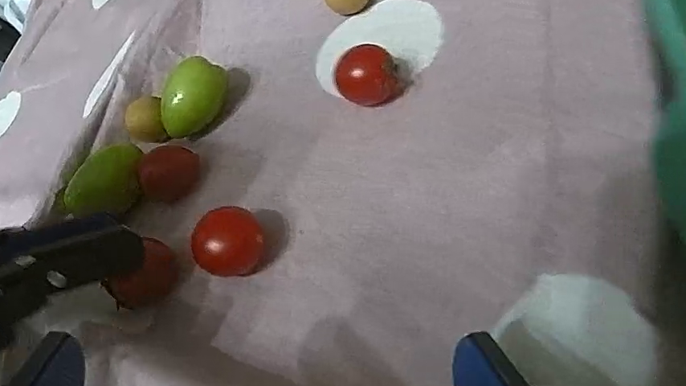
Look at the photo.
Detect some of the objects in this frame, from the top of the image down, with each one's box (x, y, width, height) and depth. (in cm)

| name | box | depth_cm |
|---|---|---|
| red cherry tomato | [334, 43, 67, 63] | 20.2 |
| yellow-green fruit | [161, 55, 66, 83] | 24.9 |
| yellow-green fruit | [125, 96, 43, 46] | 26.6 |
| red cherry tomato | [137, 145, 64, 58] | 23.6 |
| red cherry tomato | [191, 207, 74, 70] | 18.9 |

